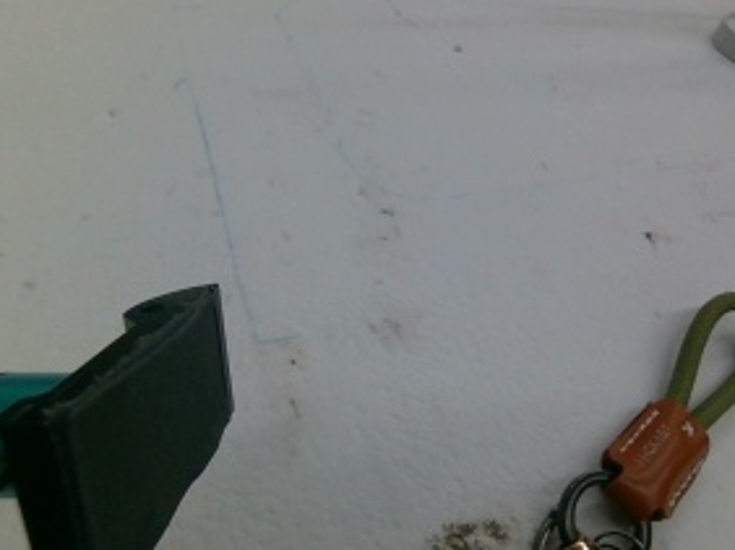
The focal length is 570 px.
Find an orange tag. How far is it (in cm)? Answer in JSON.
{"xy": [655, 454], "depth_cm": 16.4}
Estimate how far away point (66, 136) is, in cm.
21.9
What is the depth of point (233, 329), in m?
0.180
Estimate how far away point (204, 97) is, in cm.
25.0
